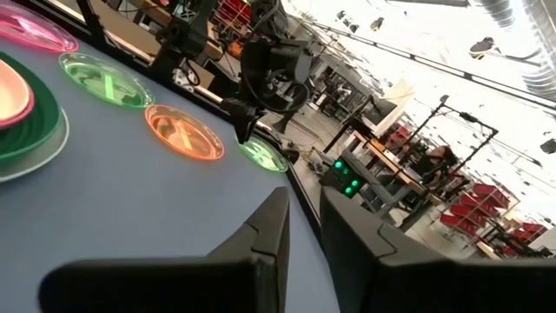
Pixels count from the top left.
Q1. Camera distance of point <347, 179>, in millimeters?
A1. Around 3487 mm.

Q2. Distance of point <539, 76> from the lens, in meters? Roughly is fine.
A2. Around 2.96 m.

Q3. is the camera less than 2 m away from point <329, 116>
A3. No.

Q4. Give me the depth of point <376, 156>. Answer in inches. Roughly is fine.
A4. Around 135 in.

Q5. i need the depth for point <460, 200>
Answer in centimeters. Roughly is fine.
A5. Around 357 cm.

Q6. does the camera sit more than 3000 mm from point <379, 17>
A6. Yes.

